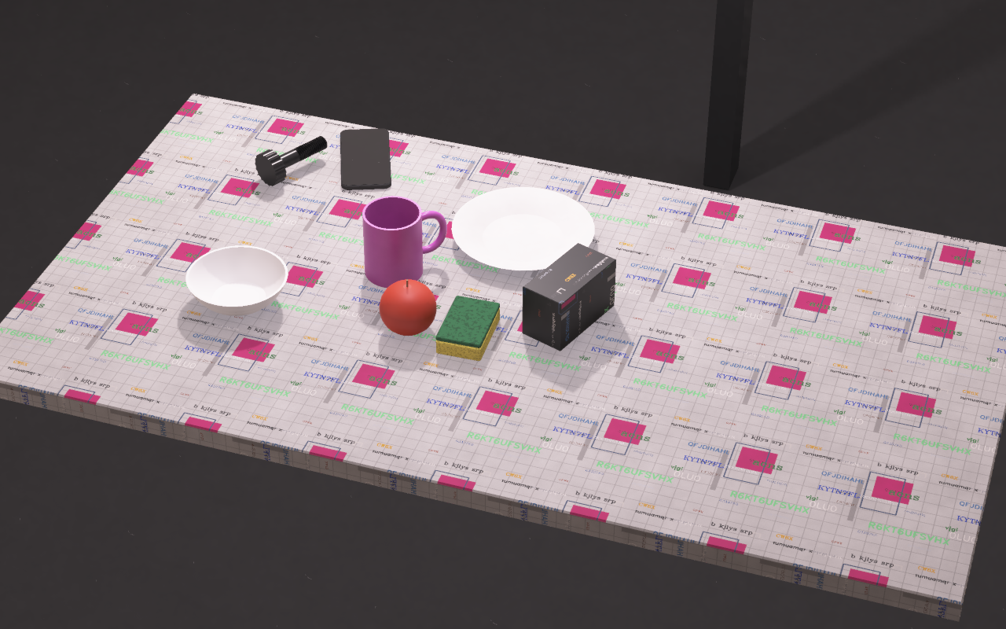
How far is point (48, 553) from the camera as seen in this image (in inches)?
144.48

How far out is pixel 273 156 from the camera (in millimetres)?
2926

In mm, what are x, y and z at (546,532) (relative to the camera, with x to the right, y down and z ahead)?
(76, 379, 3716)

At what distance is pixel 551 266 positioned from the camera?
105.54 inches

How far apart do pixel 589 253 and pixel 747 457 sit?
1.175ft

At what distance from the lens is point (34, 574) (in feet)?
11.907

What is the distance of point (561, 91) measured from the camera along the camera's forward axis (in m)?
4.851

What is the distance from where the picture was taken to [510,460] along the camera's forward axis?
2.506m

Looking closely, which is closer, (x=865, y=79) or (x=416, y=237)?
(x=416, y=237)

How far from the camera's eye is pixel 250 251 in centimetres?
276.9

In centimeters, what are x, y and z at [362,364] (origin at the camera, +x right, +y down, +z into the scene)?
(-17.4, 6.2, 264.4)

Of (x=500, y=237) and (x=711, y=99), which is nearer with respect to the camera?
(x=500, y=237)

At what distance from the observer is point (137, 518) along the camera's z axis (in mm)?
3739

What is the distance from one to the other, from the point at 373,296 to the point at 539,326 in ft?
0.764

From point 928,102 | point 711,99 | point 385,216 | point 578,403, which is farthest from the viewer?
point 928,102

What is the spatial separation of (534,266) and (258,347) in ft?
1.243

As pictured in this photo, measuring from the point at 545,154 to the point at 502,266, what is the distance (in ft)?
6.234
